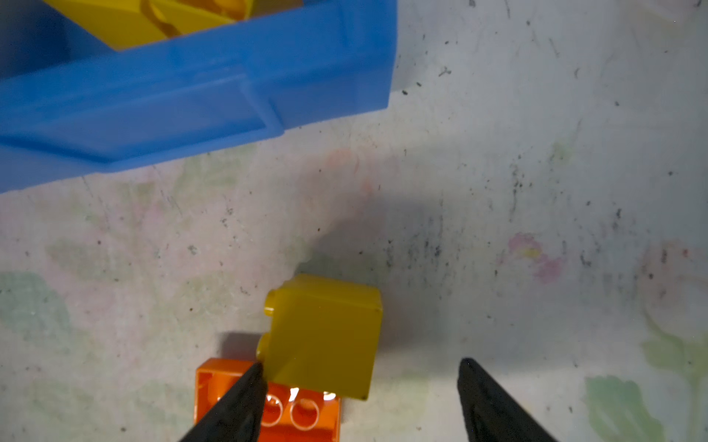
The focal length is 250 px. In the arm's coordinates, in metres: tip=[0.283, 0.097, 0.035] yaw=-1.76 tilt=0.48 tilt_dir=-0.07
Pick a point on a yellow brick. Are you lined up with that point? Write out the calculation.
Yellow brick: pixel (325, 336)
Where the gripper would land: (357, 369)
Error right in the image ≈ -0.012 m
Error up in the image ≈ 0.013 m
Image right, in the arm's axes = (cos(yaw), sin(yaw)) = (cos(-1.76), sin(-1.76)) = (-0.188, -0.982)
Image up, in the arm's axes = (-sin(yaw), cos(yaw)) = (0.982, -0.188)
Move = error right * image right + error up * image up = -0.012 * (-0.188, -0.982) + 0.013 * (0.982, -0.188) = (0.015, 0.009) m
New position = tip + move = (0.283, 0.097) + (0.015, 0.009) = (0.298, 0.106) m
Distance to move = sqrt(0.015^2 + 0.009^2) = 0.017 m
Lined up (within 0.02 m)? 0.017 < 0.02, so yes
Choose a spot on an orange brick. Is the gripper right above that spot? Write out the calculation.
Orange brick: pixel (303, 421)
Where the gripper would land: (357, 369)
Error right in the image ≈ -0.024 m
Error up in the image ≈ -0.029 m
Image right, in the arm's axes = (cos(yaw), sin(yaw)) = (cos(-1.76), sin(-1.76)) = (-0.188, -0.982)
Image up, in the arm's axes = (-sin(yaw), cos(yaw)) = (0.982, -0.188)
Move = error right * image right + error up * image up = -0.024 * (-0.188, -0.982) + (-0.029) * (0.982, -0.188) = (-0.024, 0.029) m
New position = tip + move = (0.283, 0.097) + (-0.024, 0.029) = (0.259, 0.126) m
Distance to move = sqrt((-0.024)^2 + 0.029^2) = 0.038 m
Lined up (within 0.02 m)? 0.038 >= 0.02, so no
